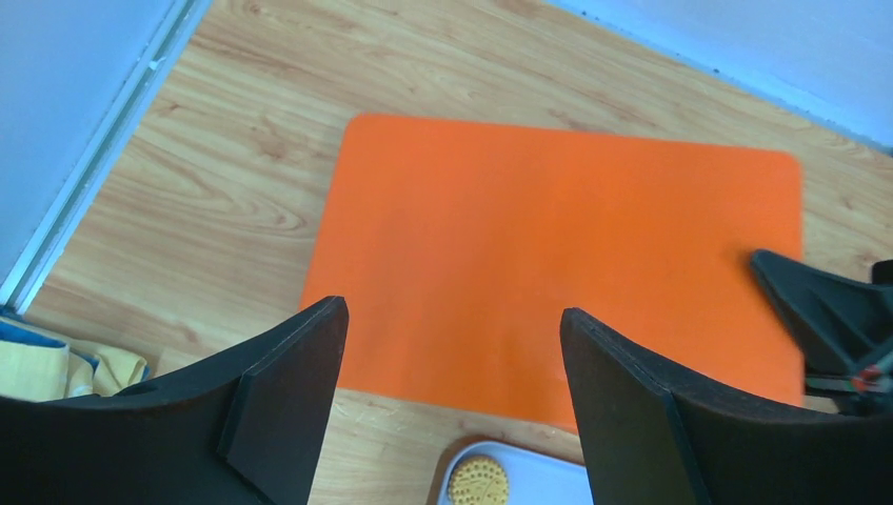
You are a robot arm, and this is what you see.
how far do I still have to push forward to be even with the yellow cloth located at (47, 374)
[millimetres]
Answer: 36
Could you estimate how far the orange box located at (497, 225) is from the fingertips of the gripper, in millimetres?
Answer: 166
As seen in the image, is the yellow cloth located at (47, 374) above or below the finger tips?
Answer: below
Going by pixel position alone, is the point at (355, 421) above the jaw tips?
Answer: no
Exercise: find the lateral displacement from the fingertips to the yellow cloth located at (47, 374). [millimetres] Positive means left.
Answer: 251
